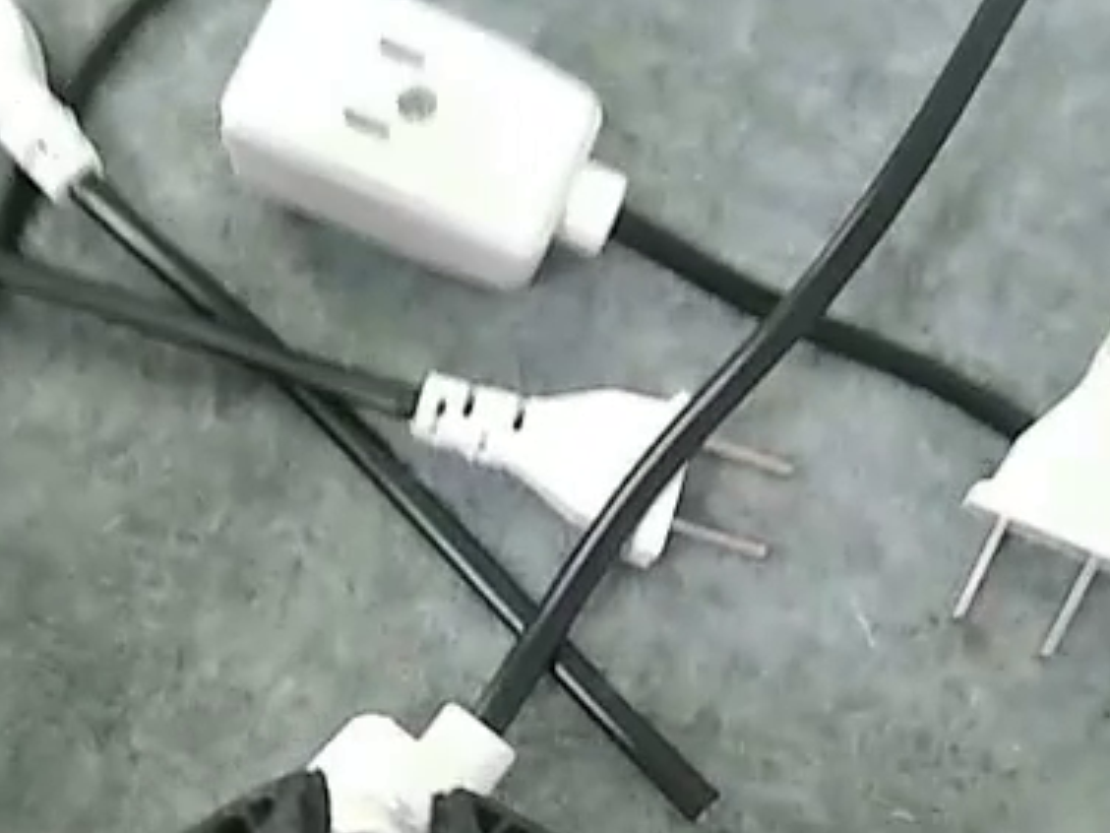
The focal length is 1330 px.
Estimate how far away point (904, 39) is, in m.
0.201
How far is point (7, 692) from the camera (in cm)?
18.7
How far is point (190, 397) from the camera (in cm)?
19.3
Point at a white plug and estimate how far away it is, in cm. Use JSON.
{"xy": [394, 122], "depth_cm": 17.8}
